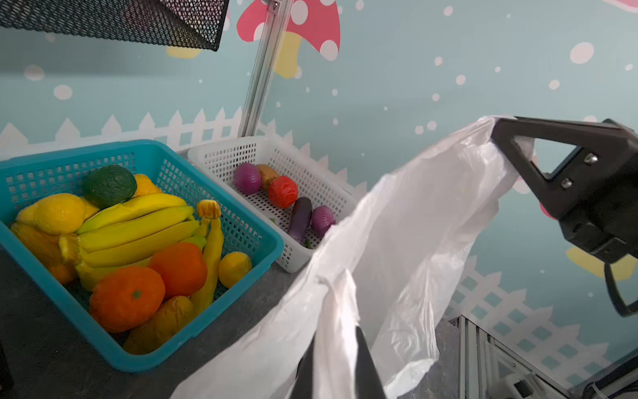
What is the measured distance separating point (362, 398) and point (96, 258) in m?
0.453

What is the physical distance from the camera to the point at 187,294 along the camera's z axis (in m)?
0.394

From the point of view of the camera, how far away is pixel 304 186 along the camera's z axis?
0.742 meters

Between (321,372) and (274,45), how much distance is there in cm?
71.6

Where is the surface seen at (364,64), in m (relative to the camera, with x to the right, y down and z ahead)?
(0.104, -0.283, 0.589)

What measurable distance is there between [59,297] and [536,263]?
76.8 centimetres

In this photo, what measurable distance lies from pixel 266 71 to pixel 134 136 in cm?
33.0

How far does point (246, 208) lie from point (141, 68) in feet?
0.935

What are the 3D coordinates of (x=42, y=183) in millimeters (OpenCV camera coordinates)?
(-412, -23, 434)

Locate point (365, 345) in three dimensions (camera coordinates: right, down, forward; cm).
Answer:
(1.4, 4.1, 8.3)

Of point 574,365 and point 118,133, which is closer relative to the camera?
point 118,133

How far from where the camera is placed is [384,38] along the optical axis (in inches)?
21.77

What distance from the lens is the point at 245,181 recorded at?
0.669m

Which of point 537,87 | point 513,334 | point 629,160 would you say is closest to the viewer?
point 629,160

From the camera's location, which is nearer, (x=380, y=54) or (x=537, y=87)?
(x=537, y=87)

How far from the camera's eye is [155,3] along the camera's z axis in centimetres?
36.7

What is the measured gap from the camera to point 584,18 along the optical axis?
400 millimetres

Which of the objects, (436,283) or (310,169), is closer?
(436,283)

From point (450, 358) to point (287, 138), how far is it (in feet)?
2.029

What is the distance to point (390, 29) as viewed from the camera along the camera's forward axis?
54.3 cm

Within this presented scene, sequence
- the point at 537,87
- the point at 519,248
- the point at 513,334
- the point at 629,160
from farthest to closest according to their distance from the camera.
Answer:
the point at 513,334
the point at 519,248
the point at 537,87
the point at 629,160

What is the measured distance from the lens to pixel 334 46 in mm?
609

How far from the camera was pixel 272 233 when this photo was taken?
0.484 metres
